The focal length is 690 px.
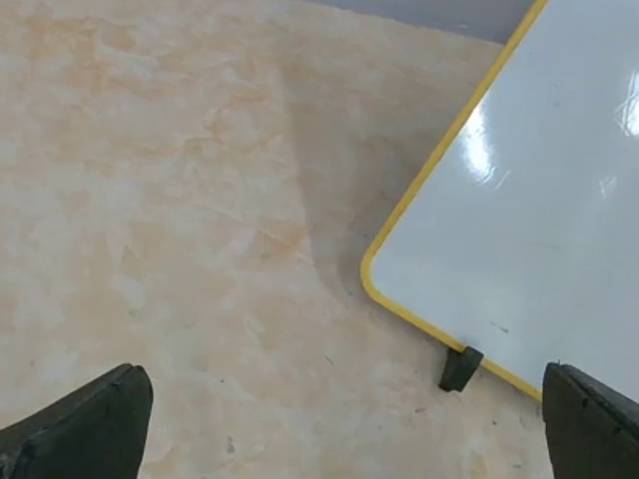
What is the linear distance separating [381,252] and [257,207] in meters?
0.098

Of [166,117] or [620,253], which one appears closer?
[620,253]

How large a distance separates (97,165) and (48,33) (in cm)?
11.2

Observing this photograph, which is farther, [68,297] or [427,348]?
[427,348]

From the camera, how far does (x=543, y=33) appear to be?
40.5 cm

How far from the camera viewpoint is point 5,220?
40.8cm

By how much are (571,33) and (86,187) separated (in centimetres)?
31.0

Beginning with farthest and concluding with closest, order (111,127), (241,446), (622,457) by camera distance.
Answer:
(111,127) → (241,446) → (622,457)

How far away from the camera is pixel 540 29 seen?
0.404 metres

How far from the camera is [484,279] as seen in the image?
0.450 meters

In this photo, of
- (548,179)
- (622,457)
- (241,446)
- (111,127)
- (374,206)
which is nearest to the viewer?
(622,457)

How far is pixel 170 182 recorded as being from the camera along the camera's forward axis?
0.469 metres

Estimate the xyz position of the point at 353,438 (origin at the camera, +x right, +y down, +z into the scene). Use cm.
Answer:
(2.2, 12.7, 42.6)

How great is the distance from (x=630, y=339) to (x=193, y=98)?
35.5 centimetres

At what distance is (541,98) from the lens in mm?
416

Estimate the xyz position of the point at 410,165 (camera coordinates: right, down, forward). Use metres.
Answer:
(0.077, -0.061, 0.578)

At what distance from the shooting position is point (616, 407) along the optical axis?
0.115 metres

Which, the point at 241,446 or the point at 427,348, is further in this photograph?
the point at 427,348

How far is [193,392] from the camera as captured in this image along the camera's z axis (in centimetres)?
39.9

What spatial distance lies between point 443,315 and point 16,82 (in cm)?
32.1

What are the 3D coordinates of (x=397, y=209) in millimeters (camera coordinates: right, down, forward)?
(51, -19, 443)

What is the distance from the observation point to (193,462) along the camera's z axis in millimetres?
378

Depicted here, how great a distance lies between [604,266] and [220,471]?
0.276 meters
